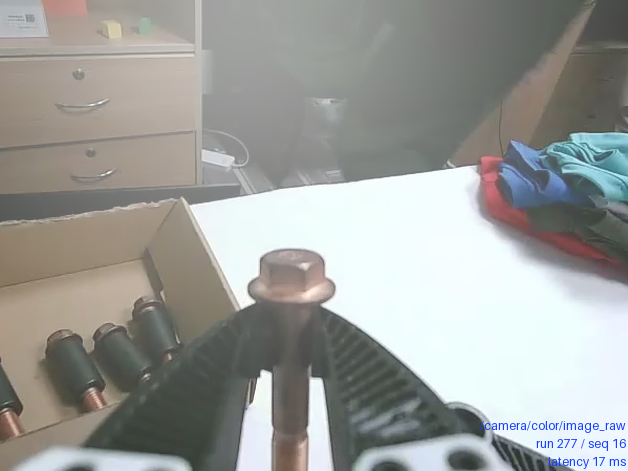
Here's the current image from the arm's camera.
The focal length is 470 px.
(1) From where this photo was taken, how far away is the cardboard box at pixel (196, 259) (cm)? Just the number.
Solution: 32.7
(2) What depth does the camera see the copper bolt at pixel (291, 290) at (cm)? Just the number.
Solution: 12.2
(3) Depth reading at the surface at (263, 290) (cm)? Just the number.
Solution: 12.4
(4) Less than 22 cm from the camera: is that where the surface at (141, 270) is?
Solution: No.
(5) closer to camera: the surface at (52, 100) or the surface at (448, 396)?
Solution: surface at (448, 396)
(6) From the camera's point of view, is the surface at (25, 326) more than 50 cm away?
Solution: No.
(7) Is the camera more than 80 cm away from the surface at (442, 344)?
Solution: No.
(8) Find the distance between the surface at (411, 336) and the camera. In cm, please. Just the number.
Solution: 35.7
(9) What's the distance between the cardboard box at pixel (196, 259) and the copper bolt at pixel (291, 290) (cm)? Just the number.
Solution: 21.8
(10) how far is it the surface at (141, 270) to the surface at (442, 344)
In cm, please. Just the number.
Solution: 23.9
